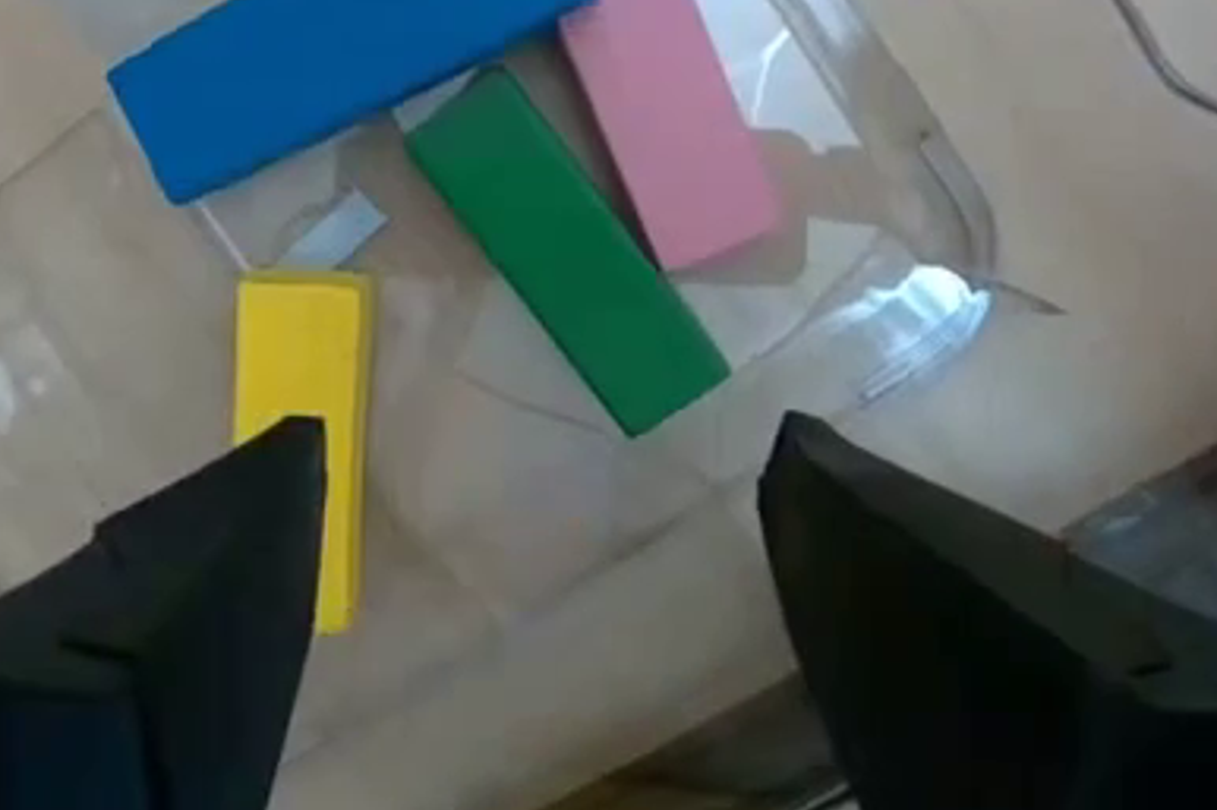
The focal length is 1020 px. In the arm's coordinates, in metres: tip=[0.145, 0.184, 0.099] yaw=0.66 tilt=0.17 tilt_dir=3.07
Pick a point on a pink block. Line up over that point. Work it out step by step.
Pink block: at (638, 45)
Going straight down, the gripper lands at: (575, 262)
Offset right in the picture ≈ 0.010 m
Offset up in the picture ≈ 0.041 m
Picture right, in the arm's axes = (cos(yaw), sin(yaw)) = (cos(0.66), sin(0.66)) = (0.790, 0.613)
Picture up, in the arm's axes = (-sin(yaw), cos(yaw)) = (-0.613, 0.790)
Move = offset right · picture right + offset up · picture up = 0.010 · (0.790, 0.613) + 0.041 · (-0.613, 0.790) = (-0.017, 0.039) m
Target = tip + move = (0.145, 0.184) + (-0.017, 0.039) = (0.128, 0.223) m
Distance to move = √((-0.017)² + 0.039²) = 0.043 m
Already lined up (within 0.02 m)? 0.043 ≥ 0.02, so no
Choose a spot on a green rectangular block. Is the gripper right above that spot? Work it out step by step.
Green rectangular block: at (499, 165)
Going straight down, the gripper lands at: (575, 262)
Offset right in the picture ≈ -0.014 m
Offset up in the picture ≈ 0.019 m
Picture right, in the arm's axes = (cos(yaw), sin(yaw)) = (cos(0.66), sin(0.66)) = (0.790, 0.613)
Picture up, in the arm's axes = (-sin(yaw), cos(yaw)) = (-0.613, 0.790)
Move = offset right · picture right + offset up · picture up = -0.014 · (0.790, 0.613) + 0.019 · (-0.613, 0.790) = (-0.023, 0.006) m
Target = tip + move = (0.145, 0.184) + (-0.023, 0.006) = (0.122, 0.190) m
Distance to move = √((-0.023)² + 0.006²) = 0.024 m
Lined up (within 0.02 m)? 0.024 ≥ 0.02, so no
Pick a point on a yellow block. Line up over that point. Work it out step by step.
Yellow block: at (304, 307)
Going straight down, the gripper lands at: (575, 262)
Offset right in the picture ≈ -0.052 m
Offset up in the picture ≈ -0.009 m
Picture right, in the arm's axes = (cos(yaw), sin(yaw)) = (cos(0.66), sin(0.66)) = (0.790, 0.613)
Picture up, in the arm's axes = (-sin(yaw), cos(yaw)) = (-0.613, 0.790)
Move = offset right · picture right + offset up · picture up = -0.052 · (0.790, 0.613) + (-0.009) · (-0.613, 0.790) = (-0.036, -0.039) m
Target = tip + move = (0.145, 0.184) + (-0.036, -0.039) = (0.109, 0.145) m
Distance to move = √((-0.036)² + (-0.039)²) = 0.053 m
Already lined up (within 0.02 m)? 0.053 ≥ 0.02, so no
